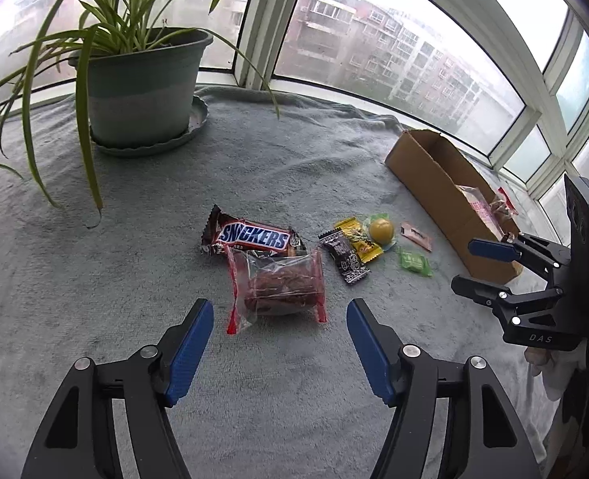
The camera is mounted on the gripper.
- What's the depth to the surface at (321, 185)? A rough figure will do.
- 10 inches
- Under 2 inches from the camera, the surface at (234, 373)?
- no
- How far into the scene is the surface at (383, 94), counting from the camera? A rough figure will do.
- 17 inches
- Find the distance between the surface at (145, 231) and the camera. A rough figure will do.
- 6 inches
- Which one is more in the foreground, the surface at (213, 421) or the surface at (302, 99)?
- the surface at (213, 421)
- If I drew a straight line from the surface at (383, 94) to the surface at (234, 373), how long would it be? A rough figure will do.
- 21 inches
- Please determine how far apart the surface at (145, 231) and the surface at (213, 421) are. A rough figure will do.
- 6 inches
